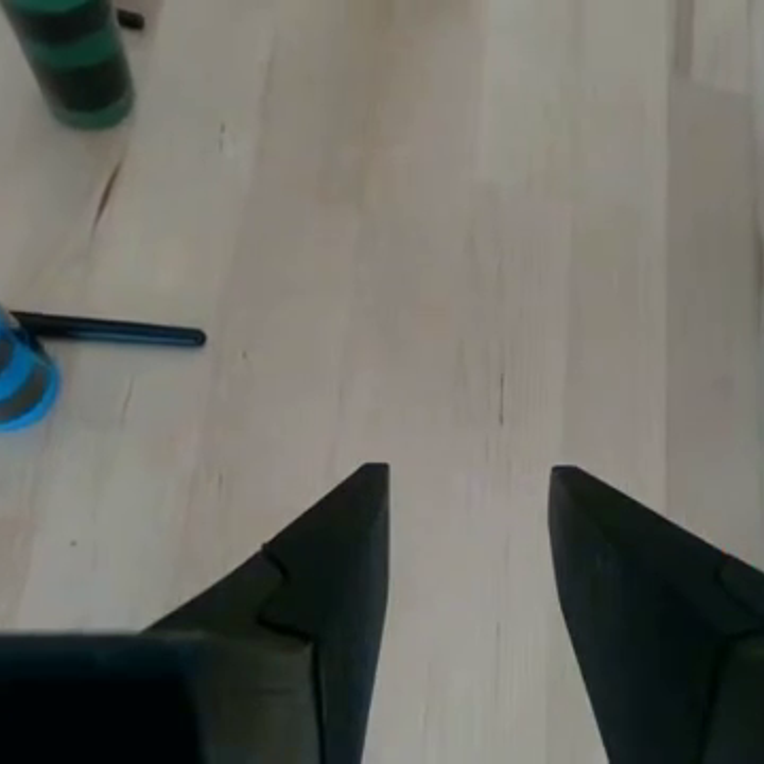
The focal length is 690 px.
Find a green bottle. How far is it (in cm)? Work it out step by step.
Position in the image: (102, 81)
Edges: (36, 73), (118, 35)
Apparent span = √((118 − 36)² + (73 − 35)²) = 90 px
Real span ≈ 3.1 cm
Distance from the camera = focal length × real span / apparent span = 690 × 3.1 / 90 = 23.8 cm
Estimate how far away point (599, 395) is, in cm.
28.9
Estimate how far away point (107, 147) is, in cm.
26.8
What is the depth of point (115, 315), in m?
0.253
